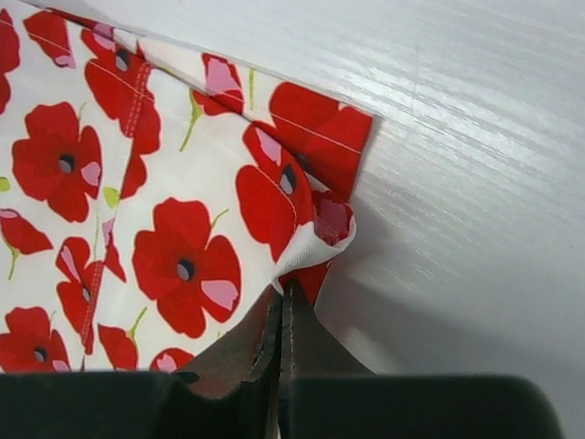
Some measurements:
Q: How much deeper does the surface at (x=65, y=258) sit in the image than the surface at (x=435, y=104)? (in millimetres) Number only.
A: 111
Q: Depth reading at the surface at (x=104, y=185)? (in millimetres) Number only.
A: 209
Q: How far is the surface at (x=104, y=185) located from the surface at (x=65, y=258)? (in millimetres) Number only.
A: 53
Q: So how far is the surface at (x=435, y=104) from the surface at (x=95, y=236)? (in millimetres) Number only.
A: 169
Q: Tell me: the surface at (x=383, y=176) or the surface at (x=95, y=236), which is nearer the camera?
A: surface at (x=383, y=176)
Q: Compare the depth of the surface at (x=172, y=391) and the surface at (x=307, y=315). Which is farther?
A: surface at (x=307, y=315)
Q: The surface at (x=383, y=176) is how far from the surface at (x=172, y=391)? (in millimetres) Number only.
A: 107
